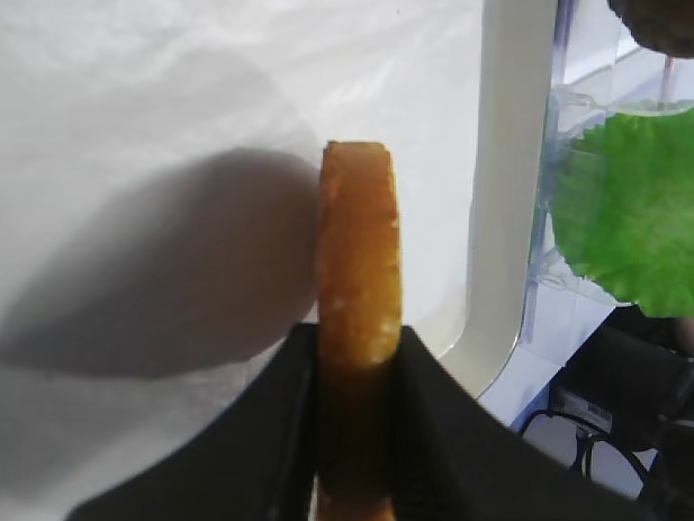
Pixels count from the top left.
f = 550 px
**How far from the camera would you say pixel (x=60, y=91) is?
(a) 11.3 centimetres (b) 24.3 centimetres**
(a)

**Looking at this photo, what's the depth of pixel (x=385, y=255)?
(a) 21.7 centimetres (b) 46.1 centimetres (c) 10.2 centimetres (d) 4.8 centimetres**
(c)

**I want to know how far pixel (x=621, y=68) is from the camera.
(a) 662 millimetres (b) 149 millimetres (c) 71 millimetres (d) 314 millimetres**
(d)

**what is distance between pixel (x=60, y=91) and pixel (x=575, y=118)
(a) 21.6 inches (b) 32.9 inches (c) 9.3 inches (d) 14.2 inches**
(c)

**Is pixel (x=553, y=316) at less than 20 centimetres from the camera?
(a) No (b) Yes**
(a)

